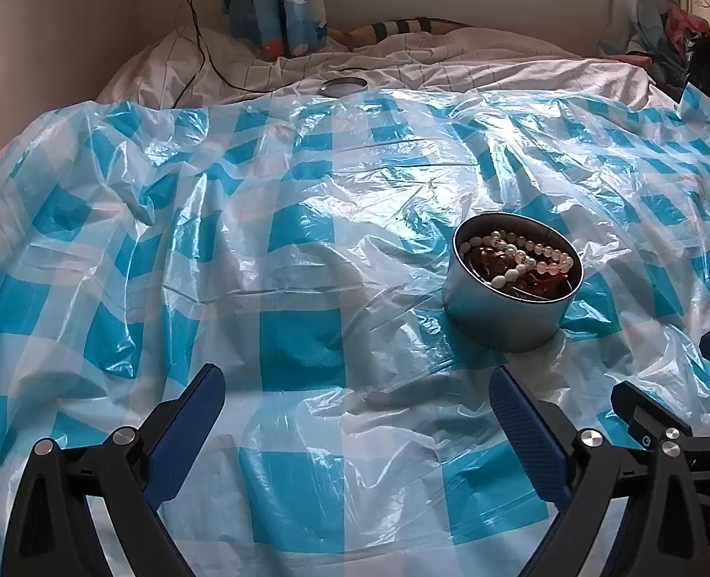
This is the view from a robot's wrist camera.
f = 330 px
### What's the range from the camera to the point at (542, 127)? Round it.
40 cm from the camera.

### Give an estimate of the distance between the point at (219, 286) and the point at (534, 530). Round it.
About 27 cm.

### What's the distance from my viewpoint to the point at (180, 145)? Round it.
It's about 43 cm away.

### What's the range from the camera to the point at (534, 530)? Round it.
I'd say 12 cm.

